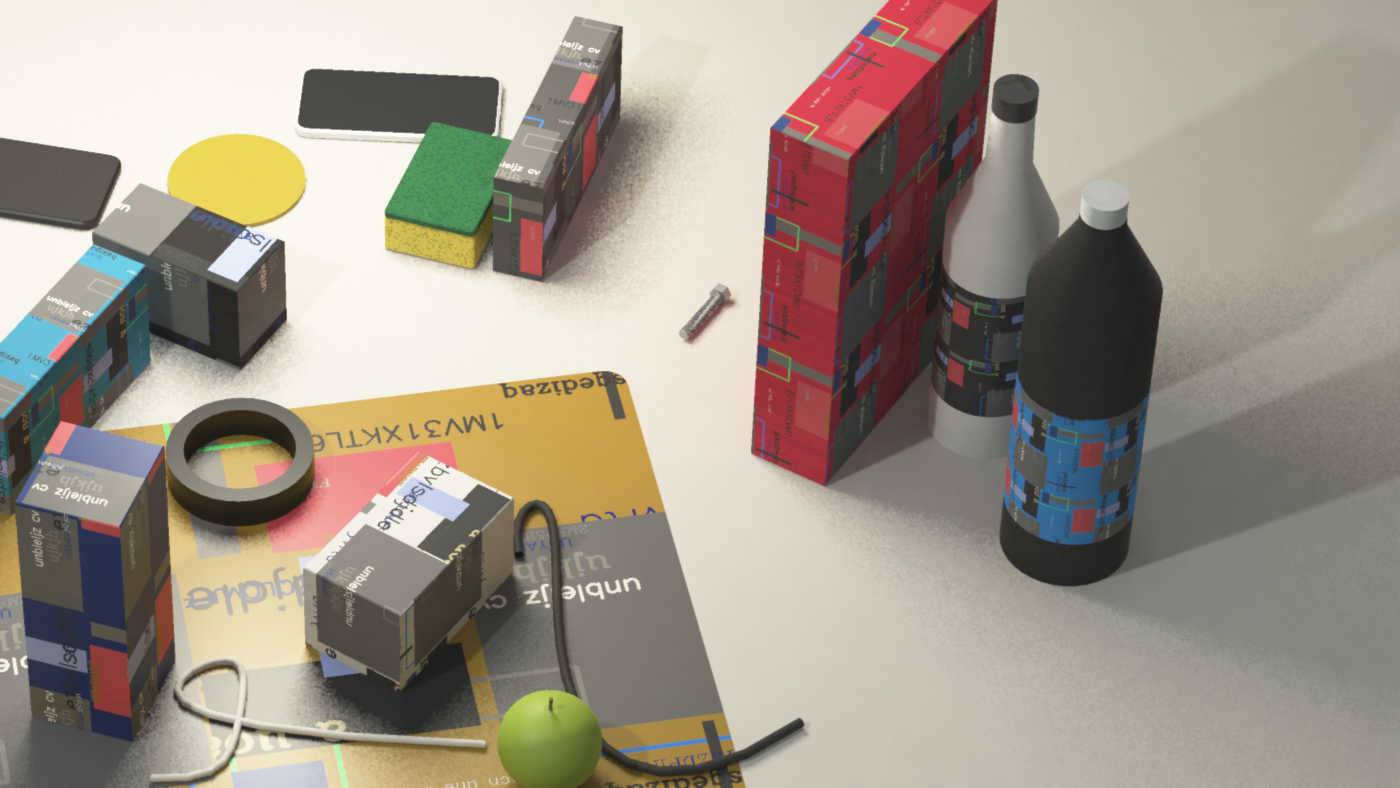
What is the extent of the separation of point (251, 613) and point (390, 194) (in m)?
0.426

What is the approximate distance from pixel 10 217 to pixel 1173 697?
914 mm

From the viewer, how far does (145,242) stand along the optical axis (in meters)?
3.527

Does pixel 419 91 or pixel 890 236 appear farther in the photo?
pixel 419 91

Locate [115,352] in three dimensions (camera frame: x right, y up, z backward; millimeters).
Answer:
(-399, 28, -3493)

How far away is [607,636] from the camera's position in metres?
3.377

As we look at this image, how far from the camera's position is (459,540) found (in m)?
3.333

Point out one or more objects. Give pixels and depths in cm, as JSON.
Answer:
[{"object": "bottle", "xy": [989, 280], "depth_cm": 339.7}, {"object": "coaster", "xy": [239, 178], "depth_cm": 368.6}]

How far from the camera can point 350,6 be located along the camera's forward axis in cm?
383.6

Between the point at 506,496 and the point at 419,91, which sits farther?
the point at 419,91

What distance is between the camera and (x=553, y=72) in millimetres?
3650

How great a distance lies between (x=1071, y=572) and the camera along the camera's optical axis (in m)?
3.416

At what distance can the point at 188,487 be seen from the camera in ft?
11.249

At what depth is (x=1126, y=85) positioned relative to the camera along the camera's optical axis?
3802mm

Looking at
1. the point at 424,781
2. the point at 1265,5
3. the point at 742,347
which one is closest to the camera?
the point at 424,781

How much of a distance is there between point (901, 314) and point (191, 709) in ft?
1.838

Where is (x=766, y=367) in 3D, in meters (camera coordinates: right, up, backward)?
(0.045, 0.018, -3.443)

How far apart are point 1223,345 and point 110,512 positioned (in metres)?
0.859
